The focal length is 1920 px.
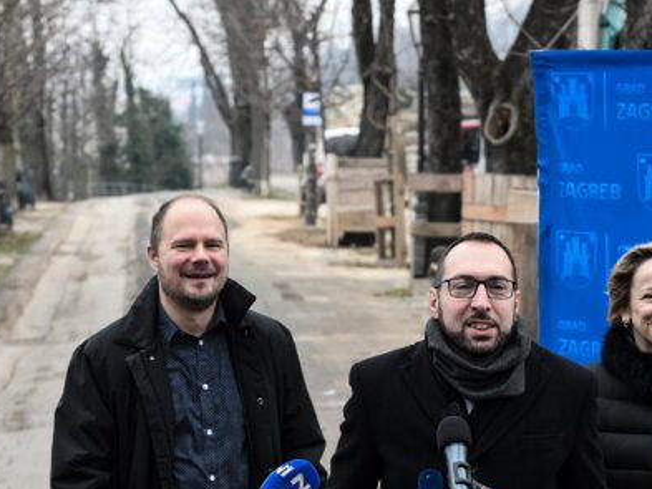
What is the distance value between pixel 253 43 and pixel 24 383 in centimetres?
3866

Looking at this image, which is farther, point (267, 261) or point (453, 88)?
point (267, 261)

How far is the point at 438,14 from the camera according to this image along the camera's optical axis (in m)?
23.5

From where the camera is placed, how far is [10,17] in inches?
1768

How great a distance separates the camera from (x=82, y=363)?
17.2 feet

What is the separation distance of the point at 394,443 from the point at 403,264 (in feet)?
87.4

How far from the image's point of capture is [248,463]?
17.5 feet

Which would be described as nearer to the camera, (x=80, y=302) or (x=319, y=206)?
(x=80, y=302)

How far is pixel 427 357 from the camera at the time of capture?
196 inches

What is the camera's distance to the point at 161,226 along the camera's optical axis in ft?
17.5

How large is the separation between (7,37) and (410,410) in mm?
44005

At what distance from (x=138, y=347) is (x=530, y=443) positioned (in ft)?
3.67

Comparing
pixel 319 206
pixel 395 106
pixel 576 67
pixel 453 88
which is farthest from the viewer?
pixel 319 206

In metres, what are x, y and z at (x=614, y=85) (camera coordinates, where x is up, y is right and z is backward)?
(0.60, 1.08, -7.19)

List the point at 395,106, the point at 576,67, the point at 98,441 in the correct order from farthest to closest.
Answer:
the point at 395,106 > the point at 576,67 > the point at 98,441

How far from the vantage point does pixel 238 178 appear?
74.8 meters

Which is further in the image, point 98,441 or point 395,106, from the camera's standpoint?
point 395,106

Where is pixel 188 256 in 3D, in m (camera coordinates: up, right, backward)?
(-0.03, -0.37, -5.22)

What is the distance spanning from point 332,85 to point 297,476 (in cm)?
4564

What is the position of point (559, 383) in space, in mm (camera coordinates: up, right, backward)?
(-362, 609, -4967)

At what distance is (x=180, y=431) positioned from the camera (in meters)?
5.26

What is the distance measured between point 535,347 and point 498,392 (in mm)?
172

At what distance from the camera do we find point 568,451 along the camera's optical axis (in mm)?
4952
